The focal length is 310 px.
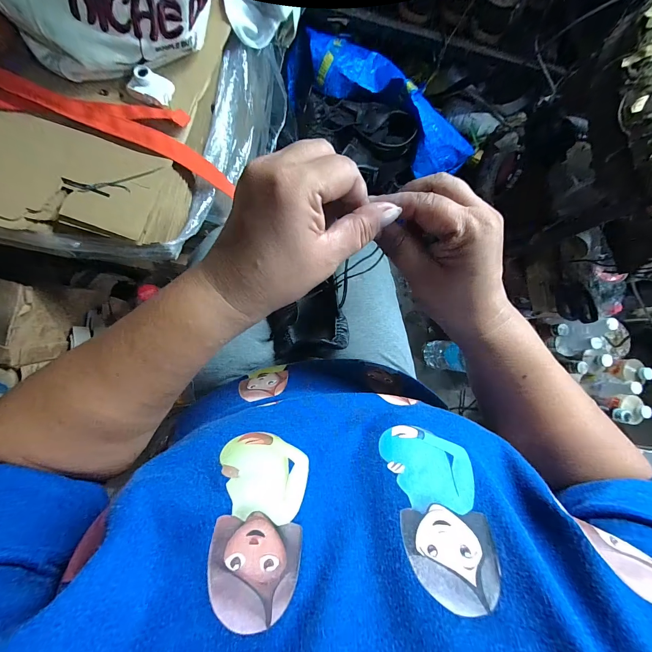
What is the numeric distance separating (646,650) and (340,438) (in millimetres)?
147

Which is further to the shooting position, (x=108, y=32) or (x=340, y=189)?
(x=108, y=32)

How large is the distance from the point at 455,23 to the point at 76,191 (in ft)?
2.485

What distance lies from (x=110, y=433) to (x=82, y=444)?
15mm

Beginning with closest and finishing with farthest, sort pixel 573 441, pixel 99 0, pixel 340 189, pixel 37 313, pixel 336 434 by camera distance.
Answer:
pixel 340 189
pixel 336 434
pixel 573 441
pixel 99 0
pixel 37 313

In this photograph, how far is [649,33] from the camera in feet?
1.095

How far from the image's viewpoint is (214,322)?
0.184 meters

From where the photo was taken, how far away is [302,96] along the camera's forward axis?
2.291 feet

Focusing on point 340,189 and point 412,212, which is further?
point 412,212

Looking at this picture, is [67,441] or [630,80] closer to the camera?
[67,441]

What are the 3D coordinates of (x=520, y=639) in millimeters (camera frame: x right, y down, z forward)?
(76, 123, 120)

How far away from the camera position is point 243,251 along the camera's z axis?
6.71 inches

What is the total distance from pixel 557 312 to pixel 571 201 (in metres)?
0.224

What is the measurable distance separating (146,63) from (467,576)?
0.512m

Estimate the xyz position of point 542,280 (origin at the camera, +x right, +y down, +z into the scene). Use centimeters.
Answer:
(38.5, -8.2, 54.5)

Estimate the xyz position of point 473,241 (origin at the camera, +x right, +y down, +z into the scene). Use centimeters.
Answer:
(9.1, -5.2, 18.9)

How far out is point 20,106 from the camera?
32.6 centimetres

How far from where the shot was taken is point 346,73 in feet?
2.112

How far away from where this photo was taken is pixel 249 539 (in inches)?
5.82

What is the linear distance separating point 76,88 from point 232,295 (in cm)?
36.9

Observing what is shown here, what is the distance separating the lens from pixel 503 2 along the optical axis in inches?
22.46

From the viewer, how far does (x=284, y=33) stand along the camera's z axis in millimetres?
484

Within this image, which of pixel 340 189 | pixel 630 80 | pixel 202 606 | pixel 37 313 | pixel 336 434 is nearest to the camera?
pixel 202 606
